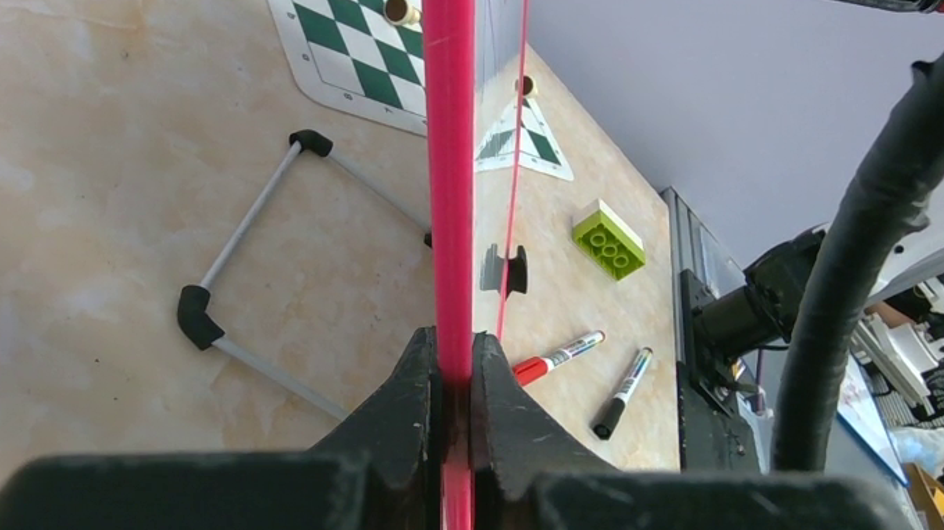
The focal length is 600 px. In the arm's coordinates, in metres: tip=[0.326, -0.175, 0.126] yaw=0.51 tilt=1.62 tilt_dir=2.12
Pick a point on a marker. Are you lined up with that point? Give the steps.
Marker: pixel (611, 415)
Where the gripper would land, going straight down: (250, 497)
Error right in the picture ≈ 0.235 m
Error up in the picture ≈ 0.123 m
Picture right, in the arm's axes = (cos(yaw), sin(yaw)) = (cos(0.51), sin(0.51)) = (0.873, 0.488)
Picture up, in the arm's axes = (-sin(yaw), cos(yaw)) = (-0.488, 0.873)
Move = error right × picture right + error up × picture up = 0.235 × (0.873, 0.488) + 0.123 × (-0.488, 0.873) = (0.145, 0.222) m
Target = tip + move = (0.326, -0.175) + (0.145, 0.222) = (0.471, 0.047) m
Length of the move = √(0.145² + 0.222²) = 0.265 m
Lined up (within 0.02 m)? 0.265 ≥ 0.02, so no
